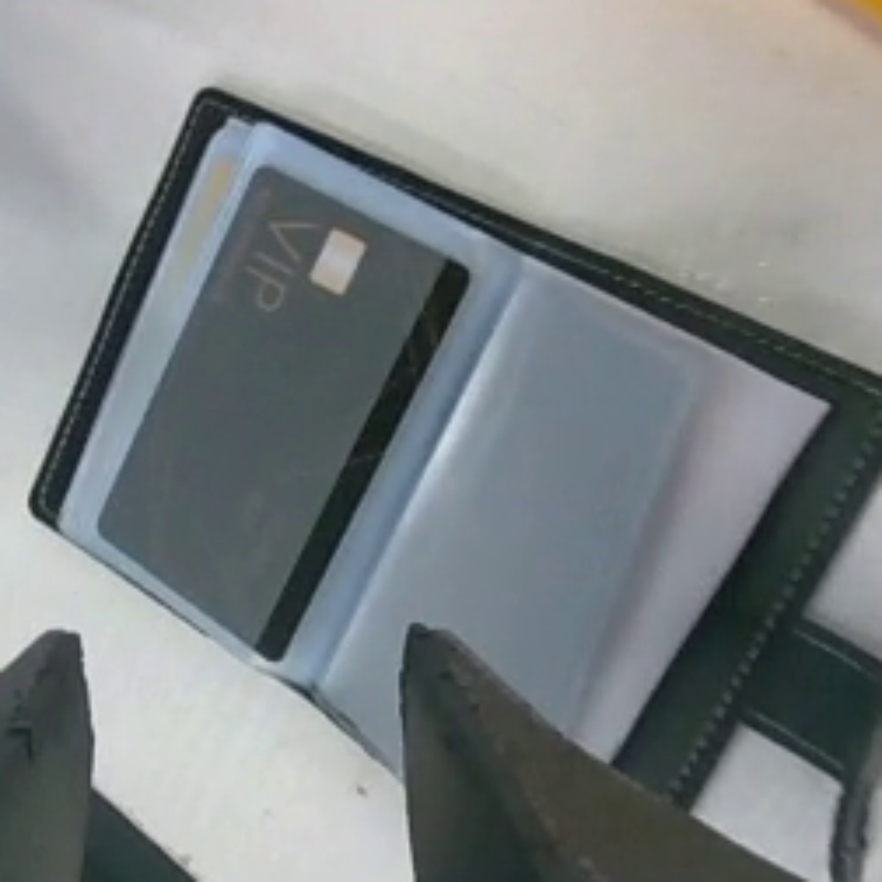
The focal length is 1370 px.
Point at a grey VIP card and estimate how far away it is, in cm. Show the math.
Position in the image: (320, 313)
Edge pixels: (176, 593), (367, 219)
Span in the image = sqrt((367 - 176)^2 + (593 - 219)^2) = 420 px
Physical span: about 8.6 cm
Depth = focal length * physical span / span in the image = 1370 * 8.6 / 420 = 28.1 cm
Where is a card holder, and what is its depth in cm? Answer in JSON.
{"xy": [757, 663], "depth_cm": 23.2}
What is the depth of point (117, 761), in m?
0.306
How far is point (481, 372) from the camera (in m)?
0.258
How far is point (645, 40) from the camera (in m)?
0.245
